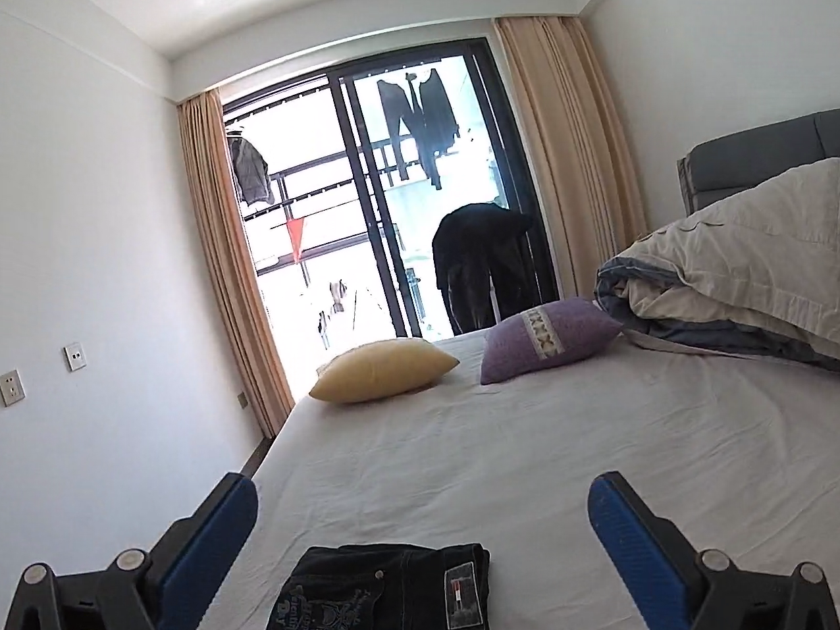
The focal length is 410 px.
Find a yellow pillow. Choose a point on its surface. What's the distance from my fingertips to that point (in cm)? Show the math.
Where the fingertips would meet: pixel (420, 464), depth ≈ 12.9 cm
Yellow pillow: pixel (384, 369), depth ≈ 112.5 cm
Ahead = object depth - fingertip depth = 112.5 - 12.9 = 99.6 cm
Right of the fingertips ≈ -9.1 cm
Down from the fingertips ≈ 1.1 cm
Total distance = √(ahead² + right² + down²) = √(99.6² + (-9.1)² + 1.1²) = 100.0 cm
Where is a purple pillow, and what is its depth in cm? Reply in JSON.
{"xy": [548, 337], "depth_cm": 109.7}
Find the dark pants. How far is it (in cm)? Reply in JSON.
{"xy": [378, 624], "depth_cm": 37.1}
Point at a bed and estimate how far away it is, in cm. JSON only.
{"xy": [552, 460], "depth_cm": 66.4}
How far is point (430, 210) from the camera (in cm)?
308.7
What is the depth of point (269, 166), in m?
2.997
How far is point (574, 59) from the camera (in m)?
2.114
